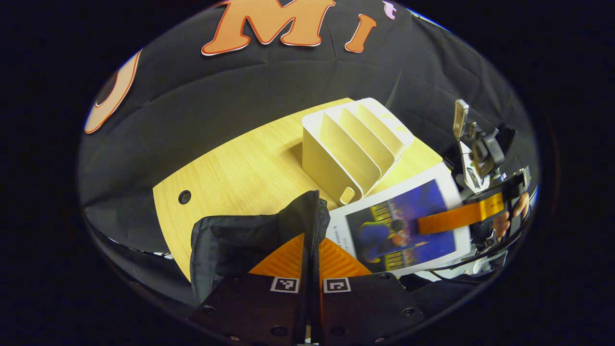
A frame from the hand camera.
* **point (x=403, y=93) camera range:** 90.0 centimeters
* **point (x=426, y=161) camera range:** 60.0 centimeters
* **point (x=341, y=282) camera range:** 6.3 centimeters
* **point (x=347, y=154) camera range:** 40.2 centimeters
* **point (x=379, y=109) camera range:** 48.8 centimeters
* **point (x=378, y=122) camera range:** 45.7 centimeters
